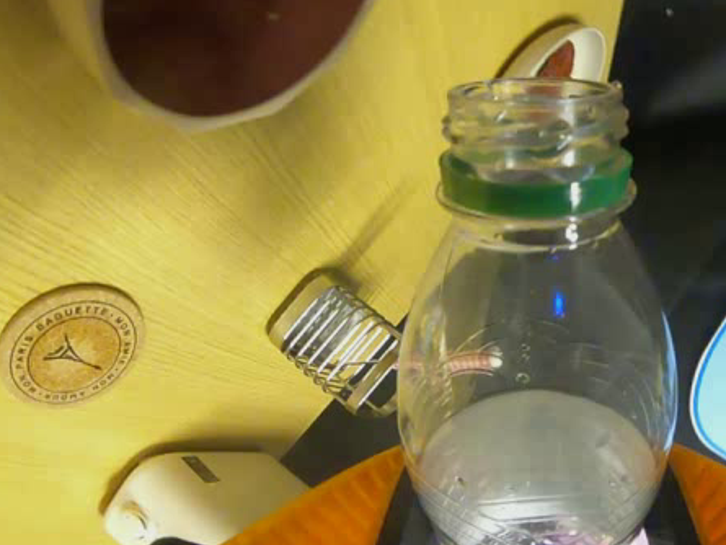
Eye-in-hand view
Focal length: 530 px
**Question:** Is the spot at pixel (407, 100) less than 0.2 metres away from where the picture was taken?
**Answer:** no

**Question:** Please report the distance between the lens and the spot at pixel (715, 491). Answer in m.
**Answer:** 0.093 metres

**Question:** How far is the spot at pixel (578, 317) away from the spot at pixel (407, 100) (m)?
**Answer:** 0.338 metres

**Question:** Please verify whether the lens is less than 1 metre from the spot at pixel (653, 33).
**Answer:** yes

